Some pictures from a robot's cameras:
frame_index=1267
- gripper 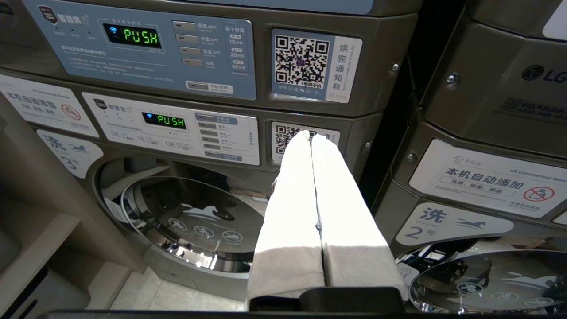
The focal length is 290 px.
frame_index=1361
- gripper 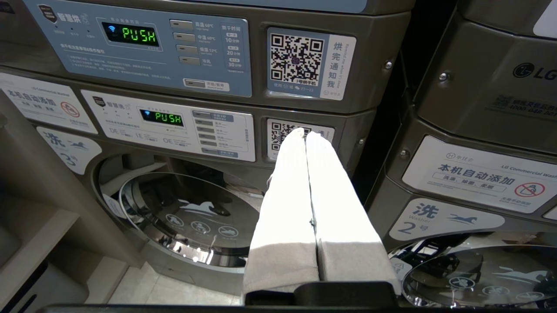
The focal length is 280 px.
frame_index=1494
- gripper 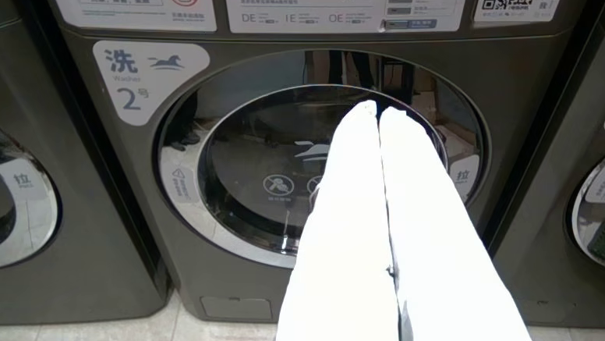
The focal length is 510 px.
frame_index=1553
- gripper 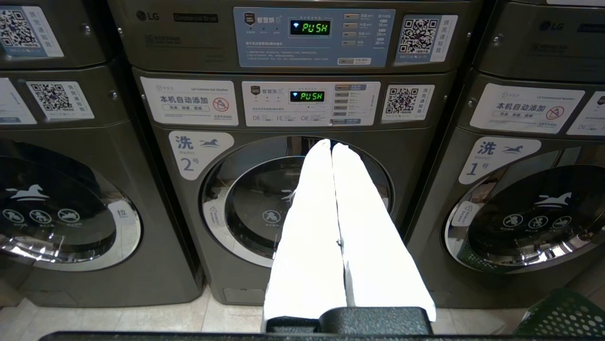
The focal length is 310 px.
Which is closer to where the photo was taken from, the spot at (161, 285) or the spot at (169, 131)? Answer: From the camera's viewpoint, the closer of the spot at (161, 285) and the spot at (169, 131) is the spot at (169, 131).
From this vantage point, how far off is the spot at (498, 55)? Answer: From where the picture was taken, the spot at (498, 55) is about 60.1 centimeters away.
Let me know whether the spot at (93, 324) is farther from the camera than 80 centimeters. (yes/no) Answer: Yes
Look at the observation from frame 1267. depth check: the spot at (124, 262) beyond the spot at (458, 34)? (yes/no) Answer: Yes
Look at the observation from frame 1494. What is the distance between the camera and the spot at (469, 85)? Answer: By my estimate, the spot at (469, 85) is 69.7 centimeters from the camera.
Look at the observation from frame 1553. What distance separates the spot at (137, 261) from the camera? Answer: The distance from the camera to the spot at (137, 261) is 102.4 centimeters.
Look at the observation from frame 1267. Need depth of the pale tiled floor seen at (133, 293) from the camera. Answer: The pale tiled floor seen at (133, 293) lies at roughly 115.7 centimeters from the camera.
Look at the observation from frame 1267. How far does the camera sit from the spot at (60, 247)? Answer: From where the picture was taken, the spot at (60, 247) is about 119.4 centimeters away.
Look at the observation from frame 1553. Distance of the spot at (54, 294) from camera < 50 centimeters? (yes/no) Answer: No
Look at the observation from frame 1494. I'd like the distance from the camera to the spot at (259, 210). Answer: The distance between the camera and the spot at (259, 210) comes out to 93.6 centimeters.
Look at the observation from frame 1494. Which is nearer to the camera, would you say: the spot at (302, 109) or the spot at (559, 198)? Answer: Of the spot at (302, 109) and the spot at (559, 198), nearest the camera position is the spot at (302, 109).
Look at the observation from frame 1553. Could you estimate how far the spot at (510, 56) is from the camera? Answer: Looking through the camera, the spot at (510, 56) is about 59.1 centimeters away.
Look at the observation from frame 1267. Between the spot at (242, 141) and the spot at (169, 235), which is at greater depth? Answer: Comparing the spot at (169, 235) and the spot at (242, 141), the more distant object is the spot at (169, 235).
